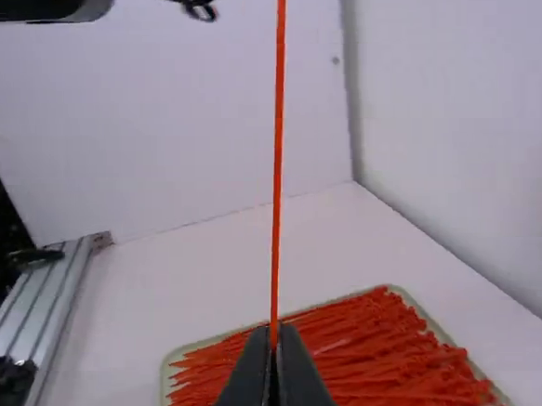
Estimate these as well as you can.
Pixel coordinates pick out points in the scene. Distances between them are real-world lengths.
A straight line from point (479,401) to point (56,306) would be 64.2 cm long.
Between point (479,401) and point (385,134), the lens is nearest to point (479,401).
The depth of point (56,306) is 62.2 cm.
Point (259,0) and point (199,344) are 66.1 cm apart.
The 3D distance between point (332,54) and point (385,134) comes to 21.9 cm.
